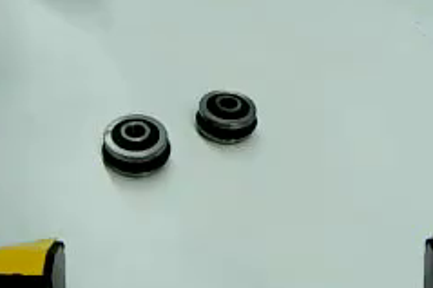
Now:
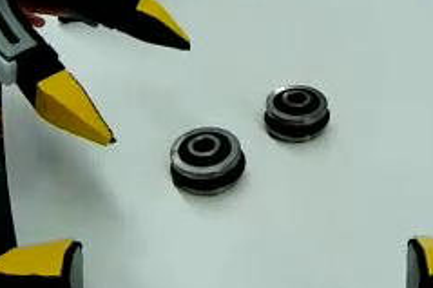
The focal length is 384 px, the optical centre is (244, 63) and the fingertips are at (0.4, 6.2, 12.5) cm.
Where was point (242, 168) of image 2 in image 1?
[166, 157]
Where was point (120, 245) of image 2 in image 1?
[48, 213]
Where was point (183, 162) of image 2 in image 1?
[114, 143]
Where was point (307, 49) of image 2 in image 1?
[255, 57]
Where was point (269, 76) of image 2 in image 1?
[211, 77]
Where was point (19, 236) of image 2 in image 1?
out of view
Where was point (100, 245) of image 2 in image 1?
[31, 211]
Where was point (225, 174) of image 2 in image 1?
[150, 161]
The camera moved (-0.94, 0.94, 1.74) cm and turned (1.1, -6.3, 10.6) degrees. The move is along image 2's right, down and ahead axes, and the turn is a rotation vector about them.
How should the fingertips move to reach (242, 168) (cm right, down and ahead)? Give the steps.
In image 1: (166, 157)
Lens distortion: too large to triangulate
Depth by eye ≈ 21.5 cm
Right of the camera = (x - centre x) * depth / focal length = (242 - 244) * 21.5 / 384 = -0.1 cm
Down from the camera = (y - centre y) * depth / focal length = (168 - 63) * 21.5 / 384 = 5.9 cm
From the fingertips = (right, down, depth) - fingertips = (-0.1, 5.9, 21.5) - (0.4, 6.2, 12.5) = (-0.5, -0.3, 9.0) cm
If I closed now, would that point be between the fingertips? no
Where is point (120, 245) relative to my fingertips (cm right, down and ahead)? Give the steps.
In image 1: (48, 213)
Lens distortion: too large to triangulate
Depth by eye ≈ 18.1 cm
Right of the camera ≈ -6.6 cm
Down from the camera ≈ 9.7 cm
From the fingertips = (right, down, depth) - fingertips = (-6.6, 9.7, 18.1) - (0.4, 6.2, 12.5) = (-7.0, 3.5, 5.6) cm
If I closed now, would that point be between the fingertips? no
